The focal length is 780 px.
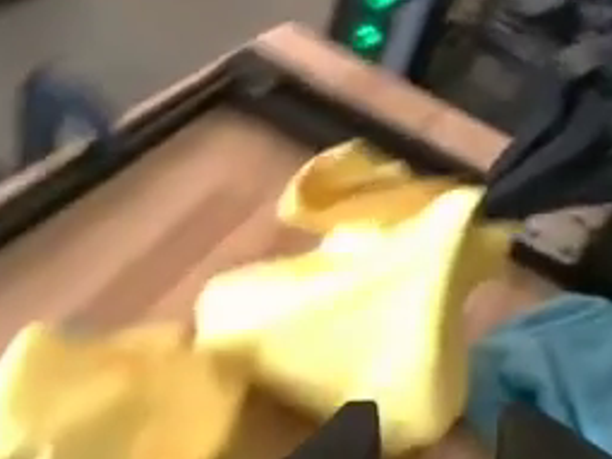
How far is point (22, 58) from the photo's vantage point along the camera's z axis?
2250mm

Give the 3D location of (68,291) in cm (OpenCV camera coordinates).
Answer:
(-14.7, 4.0, 49.8)

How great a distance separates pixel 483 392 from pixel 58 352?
26.6 centimetres

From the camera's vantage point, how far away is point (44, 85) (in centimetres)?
59.5

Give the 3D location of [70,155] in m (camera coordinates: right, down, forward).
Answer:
(-0.165, -0.051, 0.576)

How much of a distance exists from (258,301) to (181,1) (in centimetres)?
250.7

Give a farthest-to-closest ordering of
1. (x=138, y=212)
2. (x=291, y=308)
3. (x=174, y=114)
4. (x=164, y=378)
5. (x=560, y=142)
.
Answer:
1. (x=174, y=114)
2. (x=138, y=212)
3. (x=164, y=378)
4. (x=291, y=308)
5. (x=560, y=142)

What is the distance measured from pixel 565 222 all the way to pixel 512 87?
1.93 m

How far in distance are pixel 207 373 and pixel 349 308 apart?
0.11 meters

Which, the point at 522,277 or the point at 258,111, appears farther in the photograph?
the point at 258,111

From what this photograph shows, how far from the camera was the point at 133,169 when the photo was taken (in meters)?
0.60

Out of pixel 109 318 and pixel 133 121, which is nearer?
pixel 109 318

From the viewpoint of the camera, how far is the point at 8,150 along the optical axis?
1.94 m

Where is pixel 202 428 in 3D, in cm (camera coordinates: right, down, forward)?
(-5.4, 10.6, 40.9)

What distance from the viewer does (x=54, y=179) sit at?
55.6cm

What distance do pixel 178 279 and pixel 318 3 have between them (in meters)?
2.65

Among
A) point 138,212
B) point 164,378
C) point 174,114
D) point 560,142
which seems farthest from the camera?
point 174,114

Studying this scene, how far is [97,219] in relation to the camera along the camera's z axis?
0.55 meters

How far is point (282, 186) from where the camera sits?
24.92 inches

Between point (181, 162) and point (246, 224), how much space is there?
8.0 cm

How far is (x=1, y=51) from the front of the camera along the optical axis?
88.72 inches

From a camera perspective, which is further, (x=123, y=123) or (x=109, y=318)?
(x=123, y=123)

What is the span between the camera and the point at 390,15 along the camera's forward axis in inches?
83.80
